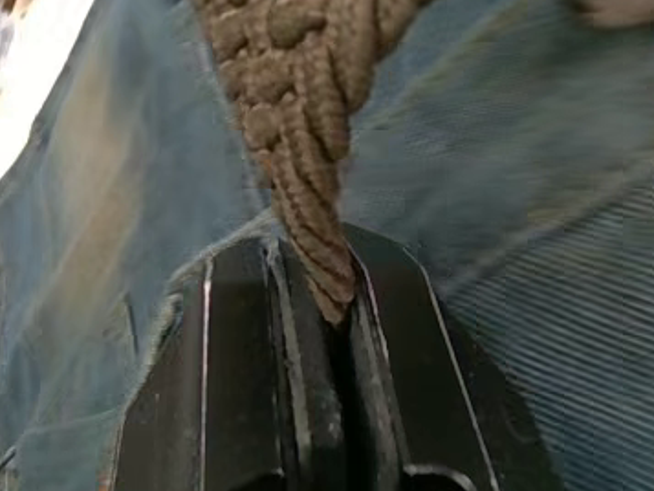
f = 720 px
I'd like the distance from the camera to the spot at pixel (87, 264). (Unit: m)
Depth: 0.276 meters.
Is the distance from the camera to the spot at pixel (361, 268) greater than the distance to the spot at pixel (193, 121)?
No.
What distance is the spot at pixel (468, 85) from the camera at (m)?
It's 0.115 meters away.
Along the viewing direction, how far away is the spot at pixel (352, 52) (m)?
0.063 meters.
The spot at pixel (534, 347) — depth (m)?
It's about 0.095 meters away.
